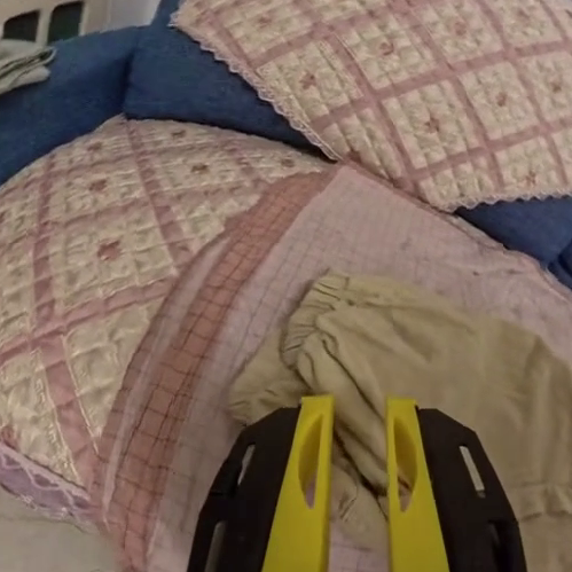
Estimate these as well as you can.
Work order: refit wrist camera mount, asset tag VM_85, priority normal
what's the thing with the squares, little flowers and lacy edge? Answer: It's a quilted cover.
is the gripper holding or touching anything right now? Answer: The jaws are open with nothing clearly gripped, though they're right over some crumpled fabric and may be touching it.
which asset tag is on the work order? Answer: VM_85
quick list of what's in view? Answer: A beige garment, pink checked cloth, quilted patchwork covers, blue upholstery and a yellow-and-black gripper.
Which is nearer to us in this shot, the beige pants at (517, 401) or the pink checked sheet at (288, 241)? Answer: the beige pants
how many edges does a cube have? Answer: 12 edges
